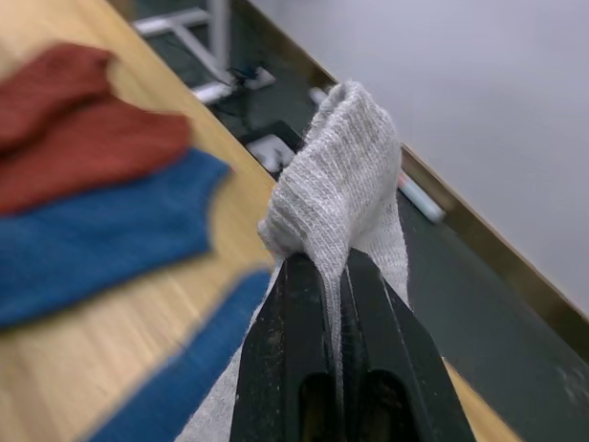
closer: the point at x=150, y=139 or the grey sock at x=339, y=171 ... the grey sock at x=339, y=171
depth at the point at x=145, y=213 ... 24.5 centimeters
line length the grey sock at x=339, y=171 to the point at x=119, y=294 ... 18.8 centimeters
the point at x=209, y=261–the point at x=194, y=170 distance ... 6.9 centimeters
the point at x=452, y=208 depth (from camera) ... 114.4 centimeters
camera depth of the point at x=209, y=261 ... 24.7 centimeters
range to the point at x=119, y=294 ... 22.5 centimeters
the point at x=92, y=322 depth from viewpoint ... 21.5 centimeters
